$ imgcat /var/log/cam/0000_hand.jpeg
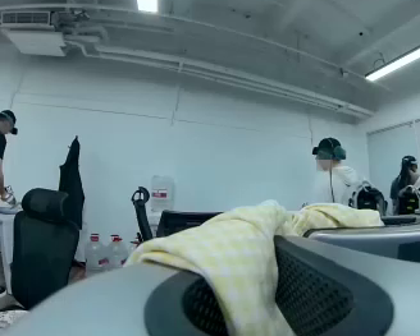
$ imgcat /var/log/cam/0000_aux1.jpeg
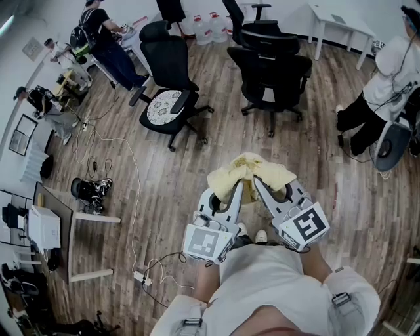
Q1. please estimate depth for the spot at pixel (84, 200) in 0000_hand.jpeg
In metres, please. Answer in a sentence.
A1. That's 2.32 metres.

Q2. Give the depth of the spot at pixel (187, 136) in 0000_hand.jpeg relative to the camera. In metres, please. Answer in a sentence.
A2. It's 2.64 metres away.

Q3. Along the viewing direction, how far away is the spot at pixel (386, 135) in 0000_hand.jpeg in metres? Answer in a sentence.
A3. The depth is 2.56 metres.

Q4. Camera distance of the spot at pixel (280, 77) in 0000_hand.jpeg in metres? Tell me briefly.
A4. 2.81 metres.

